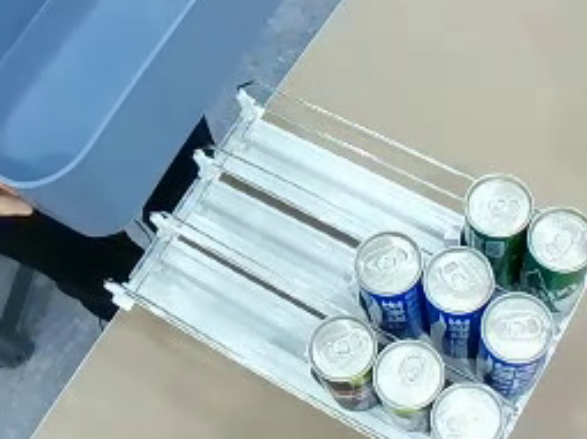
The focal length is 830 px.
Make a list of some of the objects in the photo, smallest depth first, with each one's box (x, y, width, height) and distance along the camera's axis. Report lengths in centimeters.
blue soda can: [479, 292, 76, 108], 56.2 cm
silver soda can: [375, 340, 72, 92], 58.2 cm
blue soda can: [424, 246, 71, 124], 58.4 cm
silver soda can: [308, 317, 70, 94], 60.0 cm
blue soda can: [355, 232, 71, 106], 60.0 cm

